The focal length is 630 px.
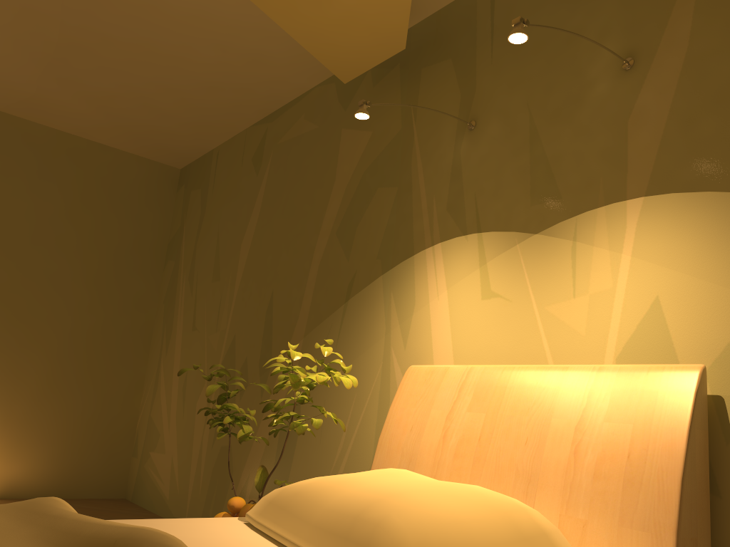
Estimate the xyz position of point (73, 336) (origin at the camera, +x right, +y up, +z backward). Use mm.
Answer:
(-1946, -420, -4213)

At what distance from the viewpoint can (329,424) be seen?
266 centimetres

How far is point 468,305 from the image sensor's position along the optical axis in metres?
2.19

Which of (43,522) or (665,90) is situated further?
(665,90)

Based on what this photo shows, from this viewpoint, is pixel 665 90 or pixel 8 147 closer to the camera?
pixel 665 90

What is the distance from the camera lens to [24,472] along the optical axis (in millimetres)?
3950

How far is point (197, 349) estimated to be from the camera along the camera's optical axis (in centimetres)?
387

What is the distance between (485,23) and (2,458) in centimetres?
371

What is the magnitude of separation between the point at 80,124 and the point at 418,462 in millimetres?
3407

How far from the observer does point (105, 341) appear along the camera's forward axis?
4341 mm

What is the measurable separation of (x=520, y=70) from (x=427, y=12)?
2.24 feet

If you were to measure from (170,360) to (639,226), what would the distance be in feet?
10.7

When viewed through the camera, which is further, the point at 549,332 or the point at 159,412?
the point at 159,412

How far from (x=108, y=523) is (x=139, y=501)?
3375 mm

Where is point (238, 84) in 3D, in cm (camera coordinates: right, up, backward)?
(-69, 104, -346)

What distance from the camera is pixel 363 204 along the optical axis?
2.81 m

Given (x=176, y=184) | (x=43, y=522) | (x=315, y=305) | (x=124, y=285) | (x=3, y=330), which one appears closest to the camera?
(x=43, y=522)

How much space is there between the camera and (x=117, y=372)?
4.37 metres

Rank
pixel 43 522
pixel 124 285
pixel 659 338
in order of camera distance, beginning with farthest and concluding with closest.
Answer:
pixel 124 285 > pixel 659 338 > pixel 43 522

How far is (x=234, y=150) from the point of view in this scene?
4.08 metres

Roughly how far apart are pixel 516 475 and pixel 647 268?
2.15ft

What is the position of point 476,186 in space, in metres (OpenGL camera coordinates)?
(0.40, 0.31, -2.27)

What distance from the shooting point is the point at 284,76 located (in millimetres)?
3334
